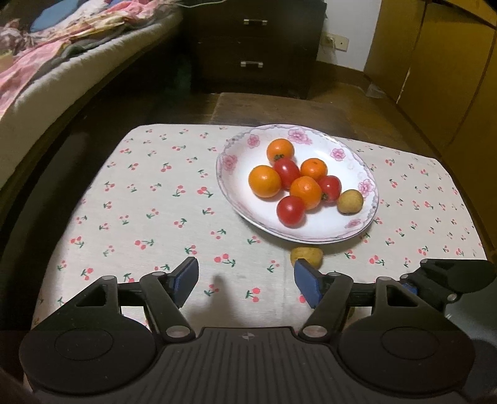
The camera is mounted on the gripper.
When swapping the yellow fruit at [351, 201] and the orange at [264, 181], which object travels toward the left of the frame: the orange at [264, 181] or the yellow fruit at [351, 201]?
Answer:
the yellow fruit
Suppose someone pokes the yellow fruit at [351, 201] so it slides left in the picture; does it go away from the centre or toward the centre of the frame?
Answer:
toward the centre
